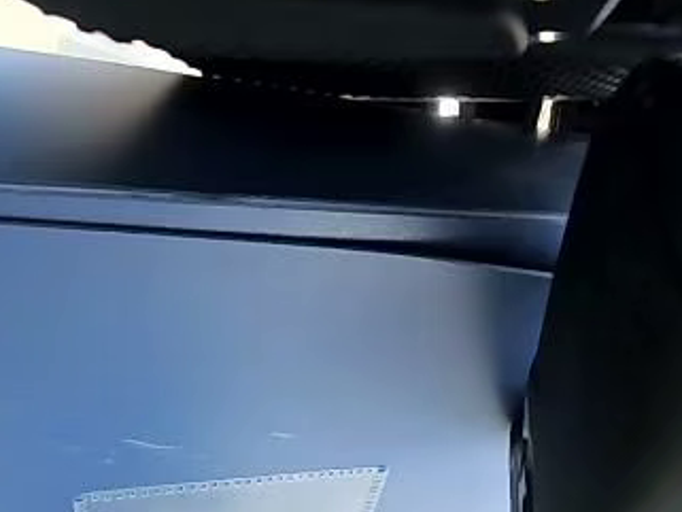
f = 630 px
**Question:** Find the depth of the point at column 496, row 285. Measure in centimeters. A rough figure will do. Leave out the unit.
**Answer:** 8

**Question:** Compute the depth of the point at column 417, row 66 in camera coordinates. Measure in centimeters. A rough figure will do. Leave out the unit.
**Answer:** 8

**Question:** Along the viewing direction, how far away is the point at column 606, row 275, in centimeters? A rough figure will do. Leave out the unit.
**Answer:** 6

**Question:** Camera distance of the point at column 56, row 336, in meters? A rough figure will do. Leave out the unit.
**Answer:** 0.09

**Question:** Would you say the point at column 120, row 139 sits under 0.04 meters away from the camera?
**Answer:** no

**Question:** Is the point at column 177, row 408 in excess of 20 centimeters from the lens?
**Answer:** no

